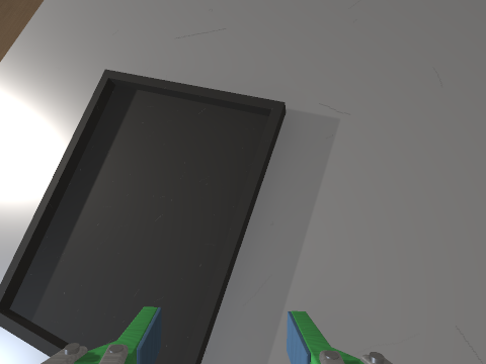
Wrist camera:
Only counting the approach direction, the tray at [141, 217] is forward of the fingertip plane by six centimetres.
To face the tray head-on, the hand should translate five centimetres left and four centimetres up.
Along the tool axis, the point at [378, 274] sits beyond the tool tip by two centimetres.
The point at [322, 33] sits nineteen centimetres from the gripper's fingertips.
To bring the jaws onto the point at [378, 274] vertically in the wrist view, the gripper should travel two centimetres up.
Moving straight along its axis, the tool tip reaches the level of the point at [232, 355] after two centimetres.
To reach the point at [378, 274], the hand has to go right.
